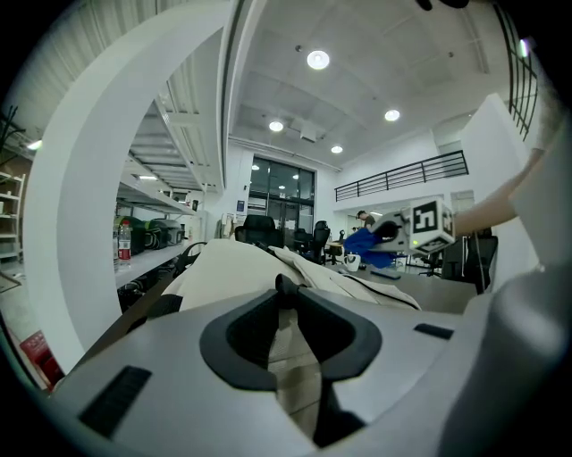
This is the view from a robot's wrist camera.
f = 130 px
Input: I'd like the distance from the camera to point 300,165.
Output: I'd say 6.686 meters.
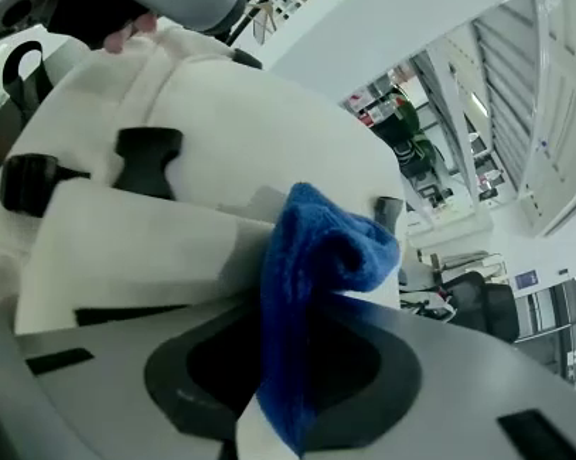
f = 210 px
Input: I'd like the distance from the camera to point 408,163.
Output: I'd say 1.156 meters.
